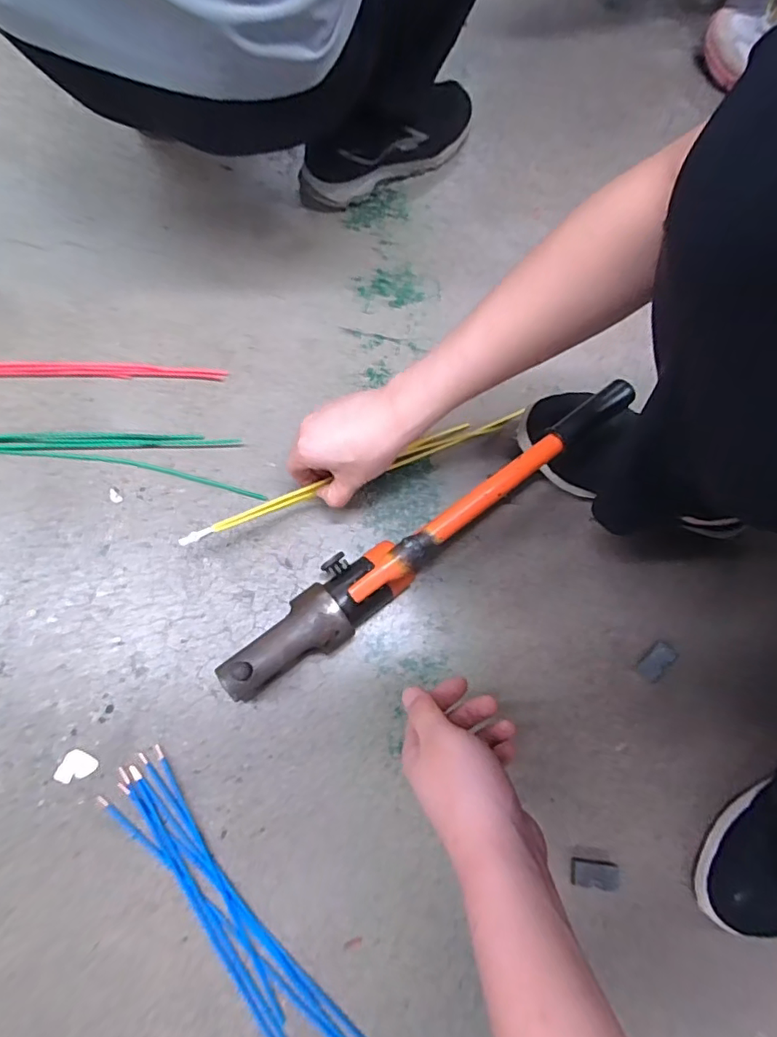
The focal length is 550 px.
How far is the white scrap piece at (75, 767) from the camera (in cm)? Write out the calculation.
Opposite edges: (86, 752), (64, 784)
Real size ≈ 3.7 cm
Size in the image = √((86 - 64)² + (784 - 752)²) = 39 px
Distance from the camera = focal length × real size / size in the image = 550 × 3.7 / 39 = 52.2 cm
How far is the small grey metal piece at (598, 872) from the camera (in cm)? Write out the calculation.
Opposite edges: (570, 870), (620, 878)
Real size ≈ 4.7 cm
Size in the image = √((620 - 570)² + (878 - 870)²) = 51 px
Distance from the camera = focal length × real size / size in the image = 550 × 4.7 / 51 = 50.7 cm
